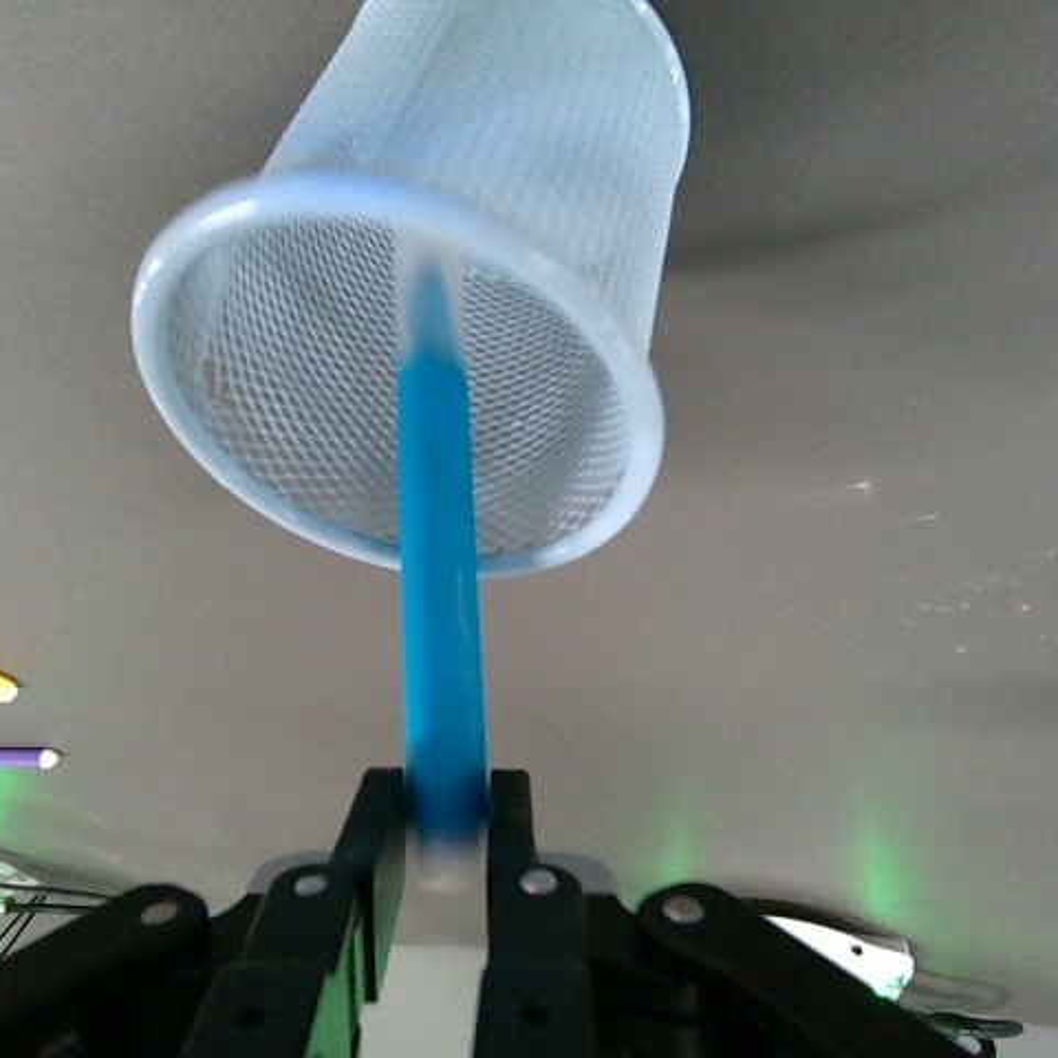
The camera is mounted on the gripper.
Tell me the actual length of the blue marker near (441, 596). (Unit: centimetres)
9.7 centimetres.
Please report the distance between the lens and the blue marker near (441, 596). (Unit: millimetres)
127 millimetres.
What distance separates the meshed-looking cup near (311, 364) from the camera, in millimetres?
176 millimetres.
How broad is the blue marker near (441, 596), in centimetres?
1.1 centimetres.
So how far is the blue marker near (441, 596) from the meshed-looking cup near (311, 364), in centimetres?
7.2 centimetres.
